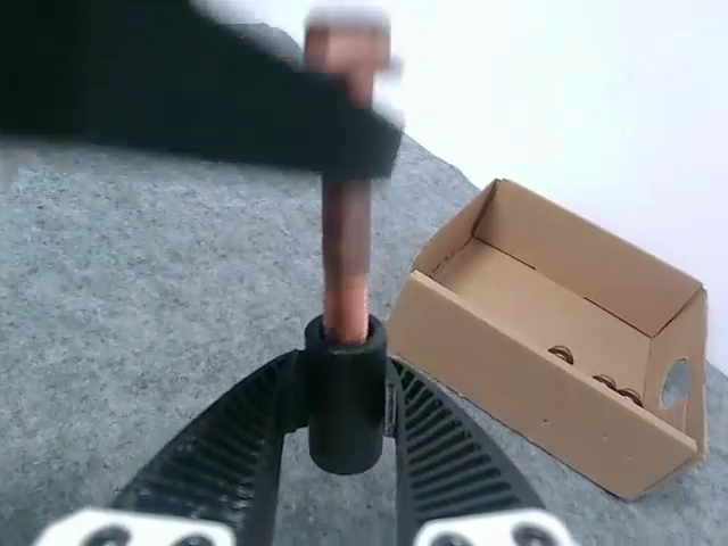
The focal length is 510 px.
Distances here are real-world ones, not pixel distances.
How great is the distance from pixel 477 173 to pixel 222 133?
0.530 meters

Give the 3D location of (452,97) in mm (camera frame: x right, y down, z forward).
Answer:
(85, -193, 563)

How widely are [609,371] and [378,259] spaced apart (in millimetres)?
203

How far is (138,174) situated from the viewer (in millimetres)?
415

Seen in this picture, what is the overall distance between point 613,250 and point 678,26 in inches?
7.13

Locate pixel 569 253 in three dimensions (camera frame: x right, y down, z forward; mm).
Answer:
(174, -18, 460)

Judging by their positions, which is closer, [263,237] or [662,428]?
[662,428]

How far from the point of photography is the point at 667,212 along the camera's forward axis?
451 mm

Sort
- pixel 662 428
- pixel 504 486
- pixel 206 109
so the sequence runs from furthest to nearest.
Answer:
pixel 662 428 > pixel 504 486 > pixel 206 109

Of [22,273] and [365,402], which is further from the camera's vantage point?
[22,273]

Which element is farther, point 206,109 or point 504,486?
point 504,486

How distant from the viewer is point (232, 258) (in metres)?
0.375

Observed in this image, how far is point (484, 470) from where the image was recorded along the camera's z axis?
89 mm

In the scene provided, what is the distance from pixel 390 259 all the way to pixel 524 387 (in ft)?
0.530

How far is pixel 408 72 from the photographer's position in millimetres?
592

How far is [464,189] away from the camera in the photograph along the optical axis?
1.832 feet

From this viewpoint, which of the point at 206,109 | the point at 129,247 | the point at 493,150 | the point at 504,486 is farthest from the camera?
the point at 493,150

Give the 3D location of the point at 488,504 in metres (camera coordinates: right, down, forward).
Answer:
(0.018, 0.037, 0.082)

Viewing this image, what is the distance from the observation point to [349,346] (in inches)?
4.51

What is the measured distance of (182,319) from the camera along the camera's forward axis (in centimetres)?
32.5

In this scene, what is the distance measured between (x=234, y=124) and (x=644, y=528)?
1.154ft

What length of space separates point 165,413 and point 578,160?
0.415m

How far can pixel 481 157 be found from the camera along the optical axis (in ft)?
1.841
